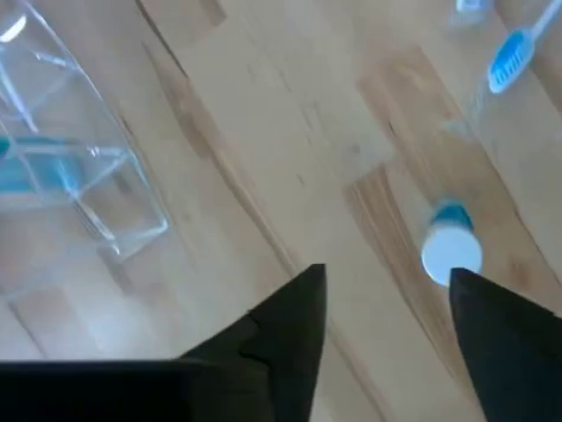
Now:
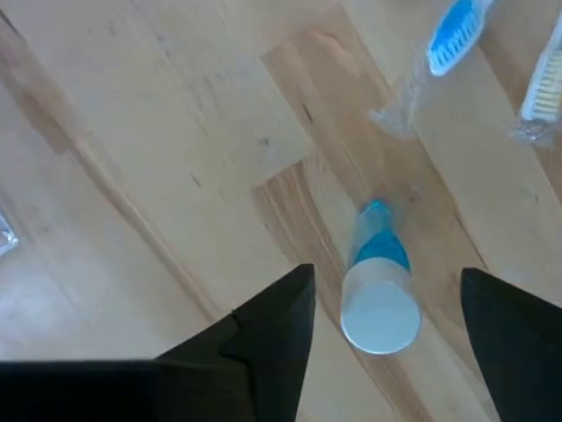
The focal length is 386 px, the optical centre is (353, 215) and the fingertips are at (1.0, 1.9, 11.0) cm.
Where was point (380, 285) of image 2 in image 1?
[450, 231]
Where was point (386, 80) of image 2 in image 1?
[454, 99]
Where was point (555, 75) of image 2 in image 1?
out of view
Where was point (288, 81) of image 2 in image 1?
[375, 102]
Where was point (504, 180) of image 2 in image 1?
[556, 178]
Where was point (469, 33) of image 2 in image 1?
[521, 59]
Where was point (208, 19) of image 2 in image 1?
[317, 59]
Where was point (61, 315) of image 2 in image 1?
[190, 285]
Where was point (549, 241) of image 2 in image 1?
out of view
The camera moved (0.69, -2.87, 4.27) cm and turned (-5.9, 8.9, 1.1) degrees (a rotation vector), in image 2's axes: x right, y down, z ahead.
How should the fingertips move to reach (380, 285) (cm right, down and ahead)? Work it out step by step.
Same point in image 1: (450, 231)
Lens distortion: small
With the camera's turn undone = (450, 231) rotated by (5.9, -8.9, -1.1) degrees = (388, 190)
Disparity in y = 190 − 285 = -95 px
Pixels from centre = 190 − 215 = -25 px
Depth = (focal length × move down − pixels from centre × move ahead) / disparity = (386 × (-2.87) − (-25) × 4.27) / (-95) = (-1107.82 − (-106.75)) / (-95) = -1001.07 / (-95) = 10.5 cm
Right of the camera = (x − centre x) × depth / focal length = (380 − 353) × 10.5 / 386 = 0.7 cm
Down from the camera = (y − centre y) × depth / focal length = (285 − 215) × 10.5 / 386 = 1.9 cm
From the fingertips = (right, down, depth) − fingertips = (0.7, 1.9, 10.5) − (1.0, 1.9, 11.0) = (-0.3, 0.0, -0.5) cm
Between the fingers? yes
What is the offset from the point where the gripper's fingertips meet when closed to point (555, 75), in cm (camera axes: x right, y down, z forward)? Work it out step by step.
Same point in image 1: out of view, so can't triangulate
Estimated depth ≈ 16.7 cm
Right of the camera = (x − centre x) × depth / focal length = (555 − 353) × 16.7 / 386 = 8.7 cm
Down from the camera = (y − centre y) × depth / focal length = (75 − 215) × 16.7 / 386 = -6.1 cm
From the fingertips = (right, down, depth) − fingertips = (8.7, -6.1, 16.7) − (1.0, 1.9, 11.0) = (7.7, -8.0, 5.7) cm
Between the fingers? no
